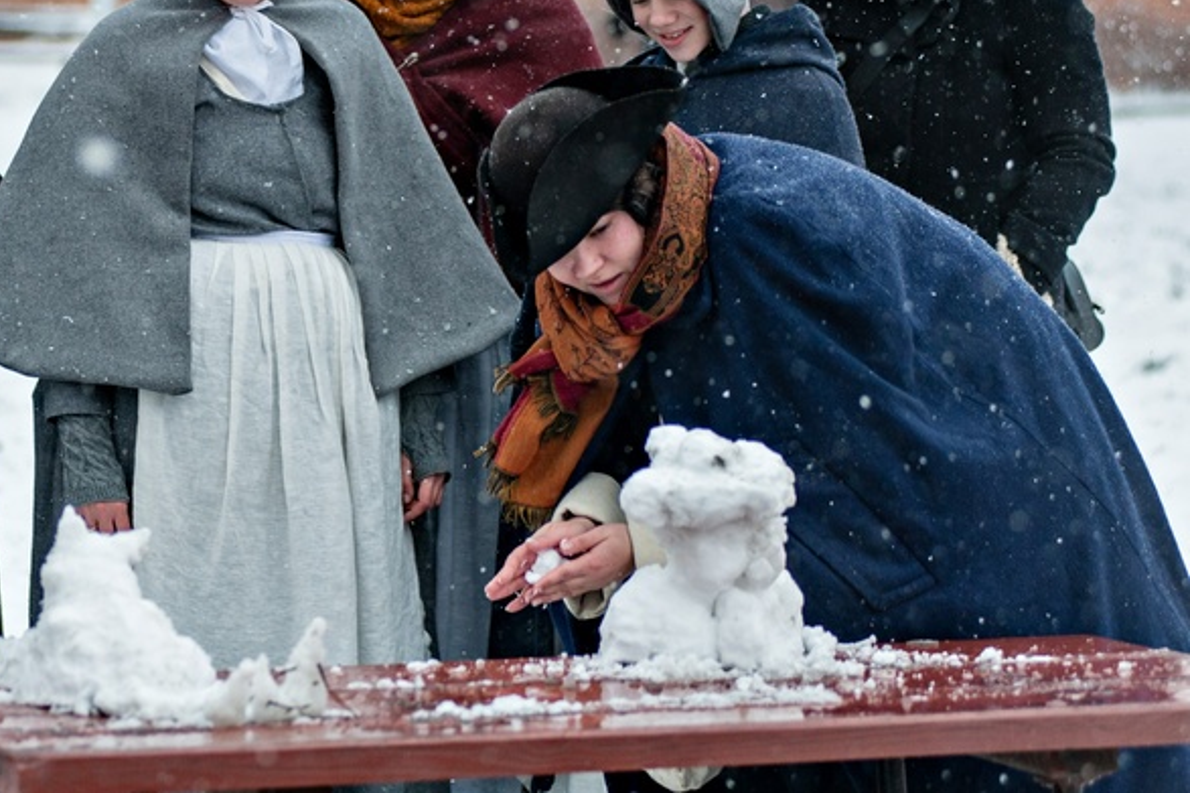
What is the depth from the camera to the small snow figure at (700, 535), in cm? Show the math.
Opposite edges: (700, 428), (700, 662)
Physical span parallel to the image plane ≈ 29.5 cm
Apparent span = 662 - 428 = 234 px
Focal length ≈ 4880 px
Depth = focal length · physical span / apparent span = 4880 · 29.5 / 234 = 615.2 cm
